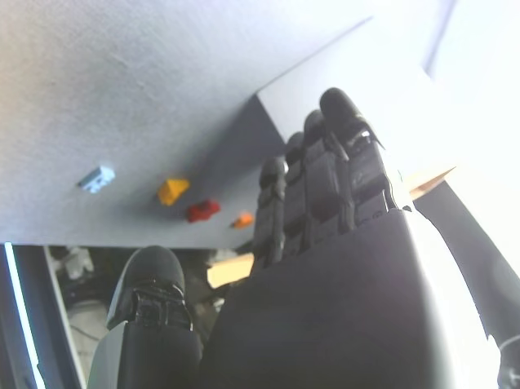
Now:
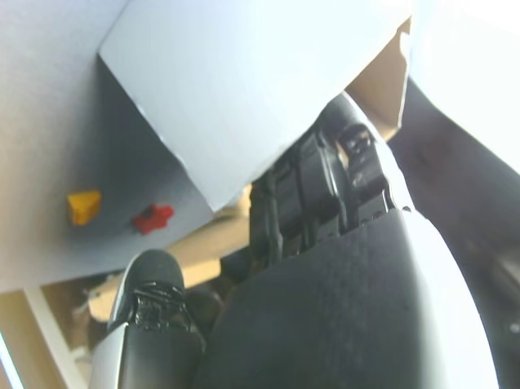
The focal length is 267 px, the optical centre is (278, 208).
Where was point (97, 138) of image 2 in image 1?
[215, 144]
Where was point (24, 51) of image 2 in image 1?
[219, 83]
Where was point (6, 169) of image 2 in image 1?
[151, 151]
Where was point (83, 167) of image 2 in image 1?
[192, 162]
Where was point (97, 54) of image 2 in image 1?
[255, 94]
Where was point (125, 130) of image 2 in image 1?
[233, 143]
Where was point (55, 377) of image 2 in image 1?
[59, 334]
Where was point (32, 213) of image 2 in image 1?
[138, 186]
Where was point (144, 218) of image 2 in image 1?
[198, 208]
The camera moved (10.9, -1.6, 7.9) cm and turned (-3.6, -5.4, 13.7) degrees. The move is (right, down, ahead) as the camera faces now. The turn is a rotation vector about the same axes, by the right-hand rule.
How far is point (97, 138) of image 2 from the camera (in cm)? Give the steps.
Same point in image 1: (215, 144)
Lens distortion: small
Without the rotation = (215, 144) rotated by (3.6, 5.4, -13.7) degrees = (225, 141)
Parallax in x = 225 - 97 = 128 px
Pixels from centre = 225 - 278 = -53 px
Depth = (focal length * move right - pixels from centre * move ahead) / parallax = (267 * 10.9 - (-53) * 7.9) / 128 = (2910.3 - (-418.7)) / 128 = 3329 / 128 = 26.0 cm
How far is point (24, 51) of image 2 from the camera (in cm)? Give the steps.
Same point in image 1: (219, 83)
Lens distortion: too large to triangulate
Depth by eye ~ 17.3 cm
